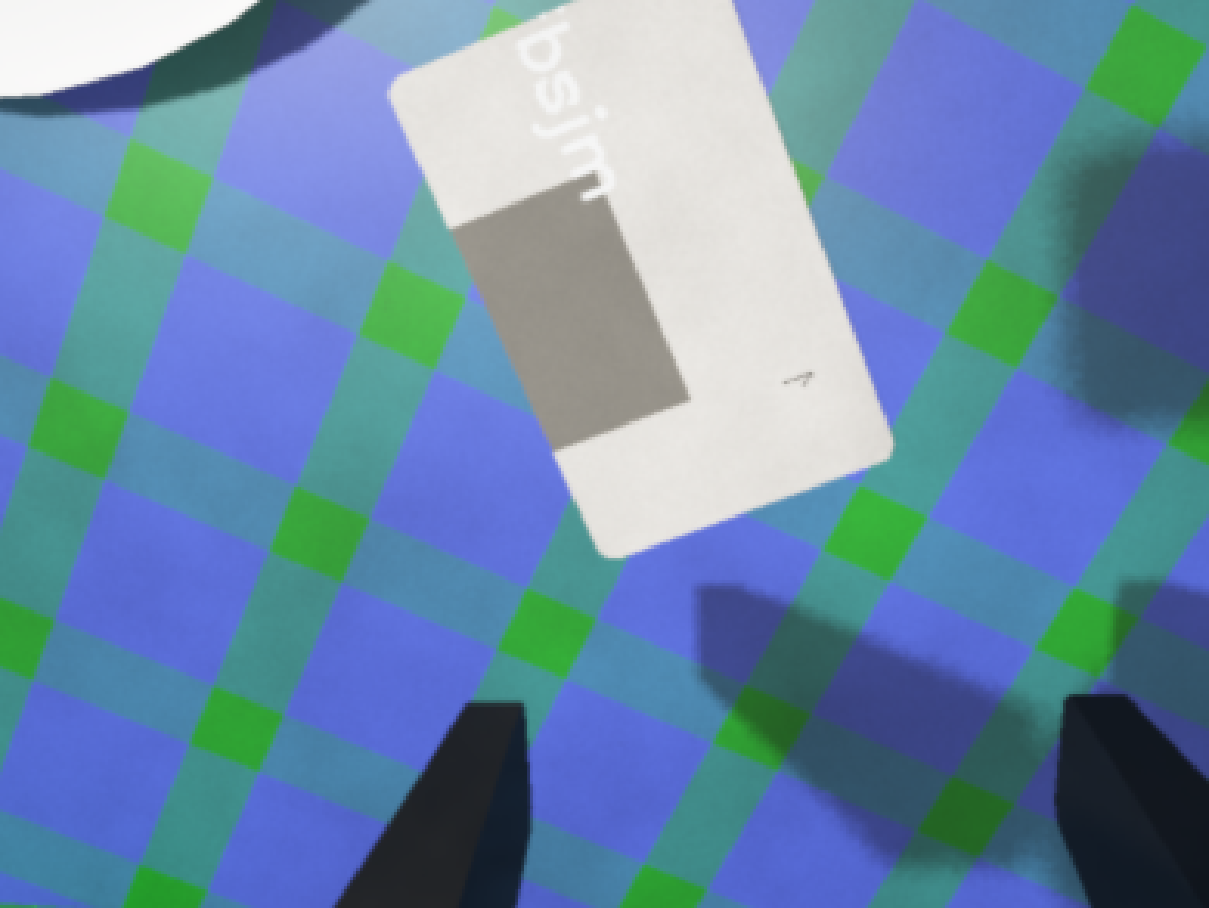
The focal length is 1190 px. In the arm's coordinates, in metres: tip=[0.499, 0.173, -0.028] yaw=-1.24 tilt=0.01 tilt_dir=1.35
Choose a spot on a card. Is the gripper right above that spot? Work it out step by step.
Card: at (646, 255)
Going straight down, the gripper lands at: (772, 550)
Error right in the image ≈ -0.020 m
Error up in the image ≈ 0.051 m
Image right, in the arm's axes = (cos(yaw), sin(yaw)) = (cos(-1.24), sin(-1.24)) = (0.325, -0.946)
Image up, in the arm's axes = (-sin(yaw), cos(yaw)) = (0.946, 0.325)
Move = error right * image right + error up * image up = -0.020 * (0.325, -0.946) + 0.051 * (0.946, 0.325) = (0.042, 0.035) m
New position = tip + move = (0.499, 0.173) + (0.042, 0.035) = (0.541, 0.208) m
Length of the move = sqrt(0.042^2 + 0.035^2) = 0.055 m
Lined up (within 0.02 m)? 0.055 >= 0.02, so no
